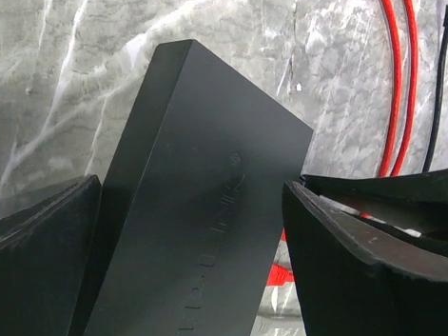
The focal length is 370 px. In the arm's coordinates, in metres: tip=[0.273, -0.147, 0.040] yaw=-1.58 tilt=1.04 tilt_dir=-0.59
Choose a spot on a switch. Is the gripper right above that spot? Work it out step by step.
Switch: pixel (196, 228)
Going straight down, the gripper lands at: (189, 188)
Offset right in the picture ≈ 0.005 m
Offset up in the picture ≈ -0.017 m
Picture right, in the arm's axes = (cos(yaw), sin(yaw)) = (cos(-1.58), sin(-1.58)) = (-0.009, -1.000)
Picture up, in the arm's axes = (-sin(yaw), cos(yaw)) = (1.000, -0.009)
Move = offset right × picture right + offset up × picture up = 0.005 × (-0.009, -1.000) + (-0.017) × (1.000, -0.009) = (-0.017, -0.005) m
Goal = tip + move = (0.273, -0.147) + (-0.017, -0.005) = (0.256, -0.152) m
Distance to move = √((-0.017)² + (-0.005)²) = 0.018 m
Lined up (within 0.02 m)? 0.018 < 0.02, so yes
